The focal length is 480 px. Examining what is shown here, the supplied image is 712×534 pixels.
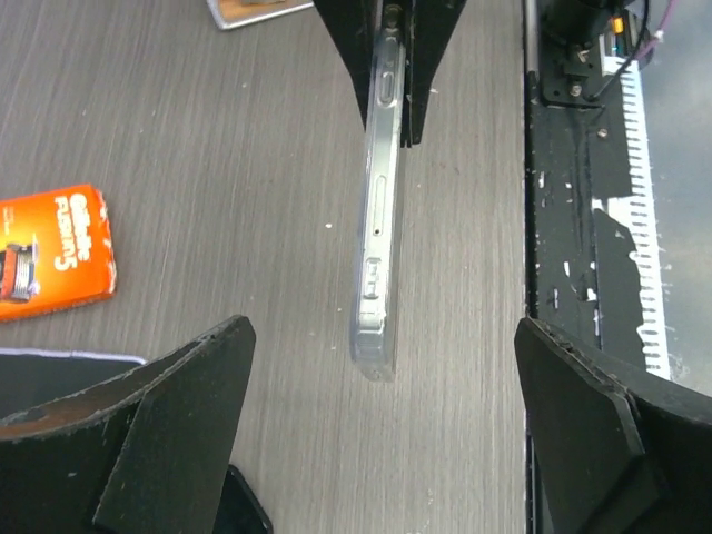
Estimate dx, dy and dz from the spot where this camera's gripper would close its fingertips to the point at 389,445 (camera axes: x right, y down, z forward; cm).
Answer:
(1.9, 13.4, 25.9)

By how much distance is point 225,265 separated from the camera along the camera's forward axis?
448mm

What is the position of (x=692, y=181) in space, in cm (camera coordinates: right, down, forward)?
(35.7, -9.0, 47.6)

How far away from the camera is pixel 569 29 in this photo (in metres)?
0.49

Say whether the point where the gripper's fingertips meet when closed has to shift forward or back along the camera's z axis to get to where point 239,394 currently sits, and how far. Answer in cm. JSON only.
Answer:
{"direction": "back", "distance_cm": 2.2}

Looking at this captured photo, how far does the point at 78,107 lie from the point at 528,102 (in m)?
0.46

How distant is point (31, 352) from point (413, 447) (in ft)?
1.06

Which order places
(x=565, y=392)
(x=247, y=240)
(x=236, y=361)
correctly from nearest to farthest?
(x=565, y=392) → (x=236, y=361) → (x=247, y=240)

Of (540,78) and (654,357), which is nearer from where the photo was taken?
(654,357)

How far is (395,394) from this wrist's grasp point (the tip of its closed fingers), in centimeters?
28.7

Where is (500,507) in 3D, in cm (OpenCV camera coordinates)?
(12.2, 20.4, 39.5)

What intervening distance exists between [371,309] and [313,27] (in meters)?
0.48

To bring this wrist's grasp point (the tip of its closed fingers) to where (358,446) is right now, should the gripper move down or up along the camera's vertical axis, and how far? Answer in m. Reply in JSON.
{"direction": "down", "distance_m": 0.133}

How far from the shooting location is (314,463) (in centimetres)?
40.3

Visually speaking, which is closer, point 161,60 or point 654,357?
point 654,357

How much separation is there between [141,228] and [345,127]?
0.705 feet

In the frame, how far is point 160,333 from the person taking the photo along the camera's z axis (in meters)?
0.43

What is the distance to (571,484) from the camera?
0.09 m

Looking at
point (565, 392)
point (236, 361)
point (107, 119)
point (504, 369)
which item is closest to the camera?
point (565, 392)

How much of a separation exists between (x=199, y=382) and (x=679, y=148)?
0.56 metres

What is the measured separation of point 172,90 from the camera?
0.50 meters

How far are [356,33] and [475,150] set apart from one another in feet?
1.15

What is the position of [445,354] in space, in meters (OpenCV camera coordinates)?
(0.081, 0.079, 0.429)

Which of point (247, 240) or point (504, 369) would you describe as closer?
point (504, 369)

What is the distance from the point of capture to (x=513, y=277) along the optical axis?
0.45 meters

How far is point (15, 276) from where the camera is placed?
1.384ft

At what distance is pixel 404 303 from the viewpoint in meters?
0.44
